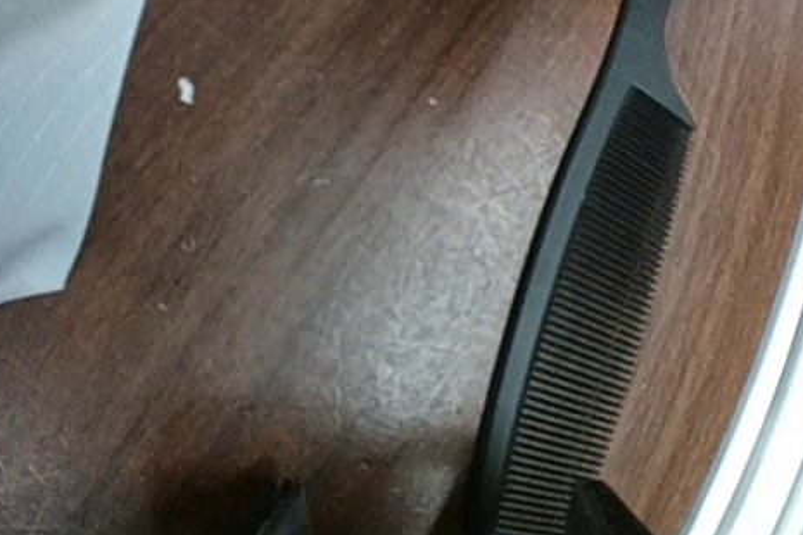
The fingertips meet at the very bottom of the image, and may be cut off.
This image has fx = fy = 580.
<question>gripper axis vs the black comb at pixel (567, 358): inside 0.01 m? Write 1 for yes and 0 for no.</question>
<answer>0</answer>
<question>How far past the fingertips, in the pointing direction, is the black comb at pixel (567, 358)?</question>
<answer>about 0.033 m</answer>
